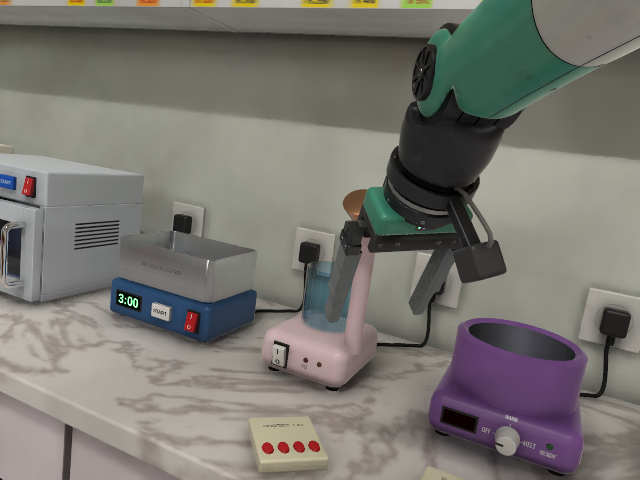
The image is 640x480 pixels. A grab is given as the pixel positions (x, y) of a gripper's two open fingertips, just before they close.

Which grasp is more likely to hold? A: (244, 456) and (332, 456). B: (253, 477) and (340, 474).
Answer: A

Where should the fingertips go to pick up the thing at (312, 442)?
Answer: [[242, 447], [326, 444]]

